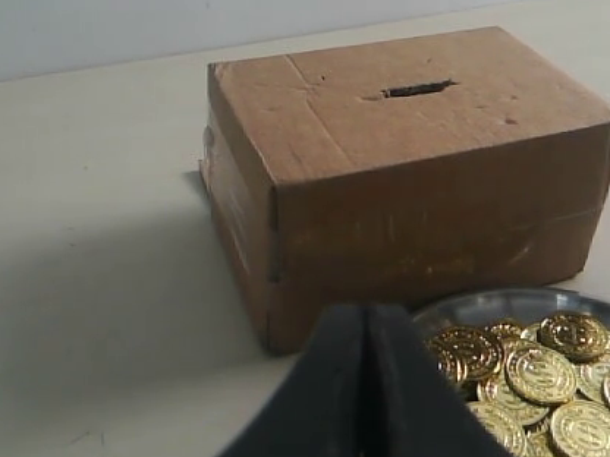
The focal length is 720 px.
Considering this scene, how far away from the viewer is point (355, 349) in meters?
0.100

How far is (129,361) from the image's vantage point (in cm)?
37.8

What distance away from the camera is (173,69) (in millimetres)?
648

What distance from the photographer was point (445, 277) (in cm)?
38.1

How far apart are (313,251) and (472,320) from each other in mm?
102

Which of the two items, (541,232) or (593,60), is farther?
(593,60)

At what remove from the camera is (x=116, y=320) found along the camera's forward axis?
0.400 metres

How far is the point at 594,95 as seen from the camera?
378 millimetres

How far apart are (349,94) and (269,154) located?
0.074 meters

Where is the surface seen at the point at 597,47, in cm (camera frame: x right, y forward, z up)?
(29.1, 68.8, 17.9)

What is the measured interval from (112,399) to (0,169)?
9.19 inches

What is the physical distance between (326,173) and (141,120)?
295mm

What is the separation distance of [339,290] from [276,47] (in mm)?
390

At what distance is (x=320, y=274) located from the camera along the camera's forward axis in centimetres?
34.7

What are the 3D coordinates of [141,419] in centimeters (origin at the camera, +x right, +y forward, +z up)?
(-7.4, 35.0, -8.7)

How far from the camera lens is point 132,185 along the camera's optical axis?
503mm

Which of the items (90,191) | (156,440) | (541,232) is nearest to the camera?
(156,440)

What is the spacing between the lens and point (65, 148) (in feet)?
1.770

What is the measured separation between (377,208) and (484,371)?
3.75 inches

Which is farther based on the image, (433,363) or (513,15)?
(513,15)

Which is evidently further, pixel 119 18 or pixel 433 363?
pixel 119 18

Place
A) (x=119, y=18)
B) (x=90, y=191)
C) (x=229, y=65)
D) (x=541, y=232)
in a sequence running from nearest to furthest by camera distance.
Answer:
1. (x=541, y=232)
2. (x=229, y=65)
3. (x=90, y=191)
4. (x=119, y=18)

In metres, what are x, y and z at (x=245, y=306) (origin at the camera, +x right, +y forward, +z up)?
(-0.032, 0.403, -0.042)
